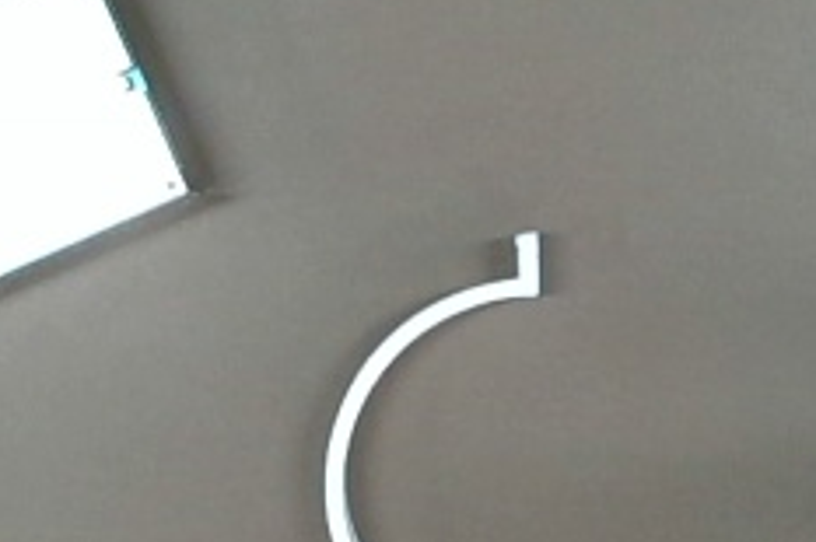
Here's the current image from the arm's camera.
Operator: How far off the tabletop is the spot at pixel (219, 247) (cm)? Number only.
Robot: 0.0
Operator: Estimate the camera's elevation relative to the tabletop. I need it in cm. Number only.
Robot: 55.9
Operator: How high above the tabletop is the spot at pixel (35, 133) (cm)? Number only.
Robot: 3.9
